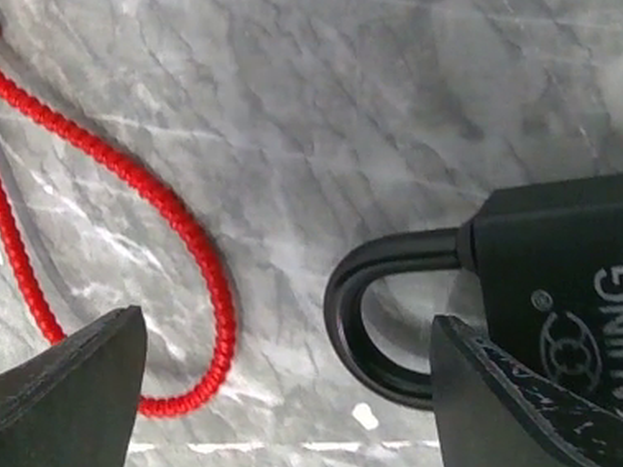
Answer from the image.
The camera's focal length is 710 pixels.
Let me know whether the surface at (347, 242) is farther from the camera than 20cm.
Nope.
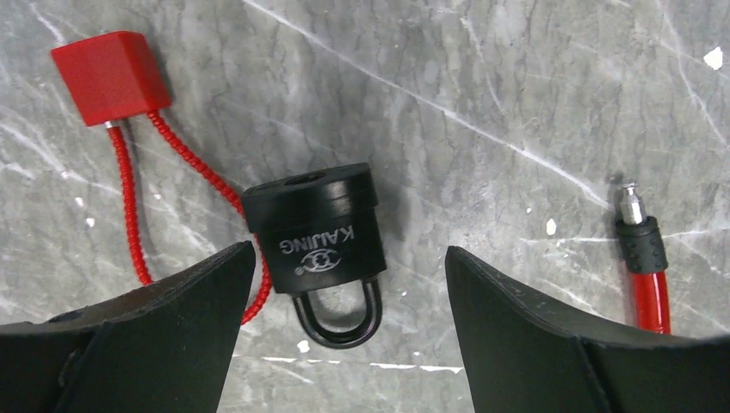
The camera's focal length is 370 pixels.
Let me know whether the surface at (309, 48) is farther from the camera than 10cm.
Yep.
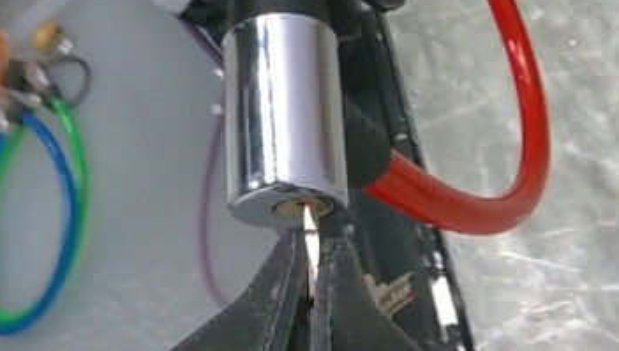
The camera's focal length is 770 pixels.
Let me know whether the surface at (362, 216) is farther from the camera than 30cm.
Yep.
